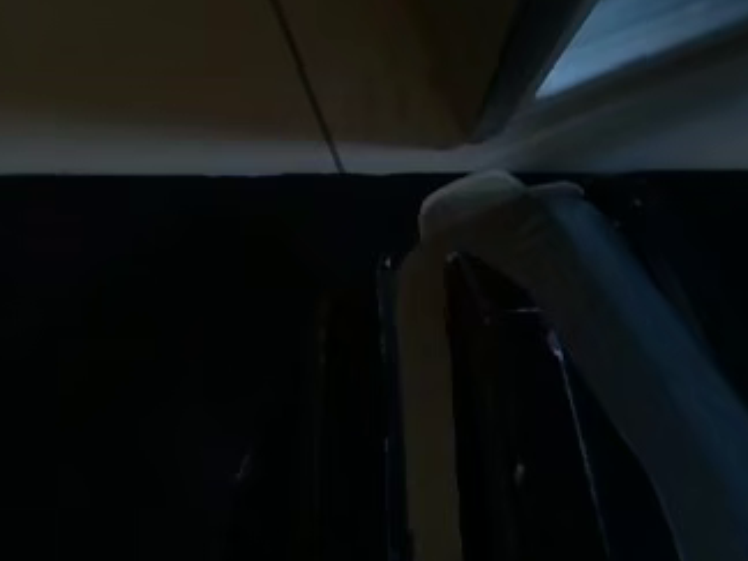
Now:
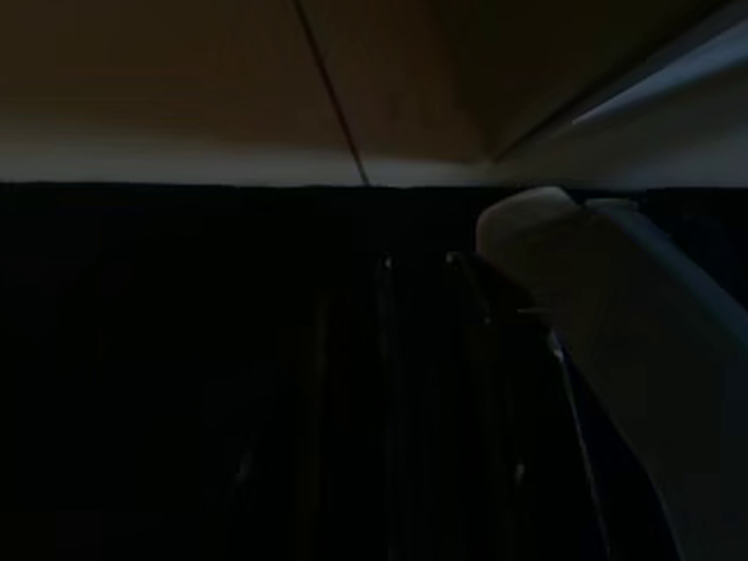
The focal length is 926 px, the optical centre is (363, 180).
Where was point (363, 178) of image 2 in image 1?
[338, 166]
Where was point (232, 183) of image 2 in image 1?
[205, 174]
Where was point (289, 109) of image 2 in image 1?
[263, 100]
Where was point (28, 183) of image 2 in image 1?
[0, 175]
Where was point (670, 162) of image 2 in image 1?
[647, 145]
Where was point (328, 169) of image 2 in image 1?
[303, 159]
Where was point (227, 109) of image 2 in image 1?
[201, 100]
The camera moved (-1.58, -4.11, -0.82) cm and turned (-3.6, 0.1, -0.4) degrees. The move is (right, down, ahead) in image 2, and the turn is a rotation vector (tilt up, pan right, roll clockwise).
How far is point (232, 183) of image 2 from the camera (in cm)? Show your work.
In image 1: (205, 174)
Lens distortion: small
With the camera's turn undone = (205, 174) rotated by (3.6, -0.1, 0.4) degrees = (203, 115)
Shift in y = 115 - 183 = -68 px
Pixels from centre = 115 - 180 = -65 px
Depth = (focal length × move down - pixels from centre × move ahead) / shift = (926 × (-4.11) - (-65) × (-0.82)) / (-68) = (-3805.86 - 53.3) / (-68) = -3859.16 / (-68) = 56.8 cm
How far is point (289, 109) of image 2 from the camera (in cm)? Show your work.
In image 1: (263, 100)
Lens distortion: small
With the camera's turn undone = (263, 100) rotated by (3.6, -0.1, 0.4) degrees = (261, 40)
Shift in y = 40 - 109 = -69 px
Pixels from centre = 40 - 180 = -140 px
Depth = (focal length × move down - pixels from centre × move ahead) / shift = (926 × (-4.11) - (-140) × (-0.82)) / (-69) = (-3805.86 - 114.8) / (-69) = -3920.66 / (-69) = 56.8 cm
